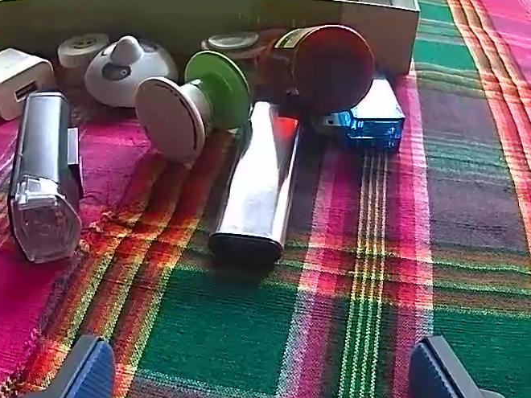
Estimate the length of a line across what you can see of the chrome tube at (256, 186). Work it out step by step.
True span: about 2.0 cm
Edge pixels: (231, 178), (289, 197)
Span in the image = sqrt((289 - 231)^2 + (197 - 178)^2) = 61 px
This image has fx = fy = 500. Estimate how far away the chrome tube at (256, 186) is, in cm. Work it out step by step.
Depth = focal length * true span / span in the image = 500 * 2.0 / 61 = 16.4 cm
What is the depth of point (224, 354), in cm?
12.5
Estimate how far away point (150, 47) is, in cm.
21.7
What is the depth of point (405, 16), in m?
0.213
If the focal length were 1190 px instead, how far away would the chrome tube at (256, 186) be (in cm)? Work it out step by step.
Depth = focal length * true span / span in the image = 1190 * 2.0 / 61 = 39.0 cm
